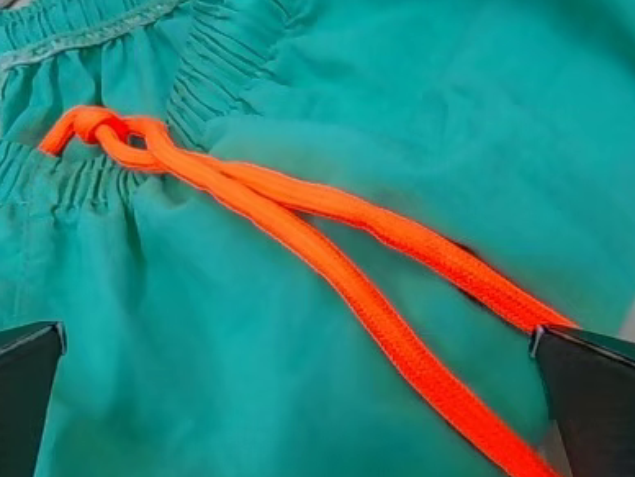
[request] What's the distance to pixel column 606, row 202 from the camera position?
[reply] 10.5 centimeters
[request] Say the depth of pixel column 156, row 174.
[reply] 15.1 centimeters
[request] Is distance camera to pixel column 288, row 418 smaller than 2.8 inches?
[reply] no
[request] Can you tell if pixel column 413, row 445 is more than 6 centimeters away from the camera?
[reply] yes
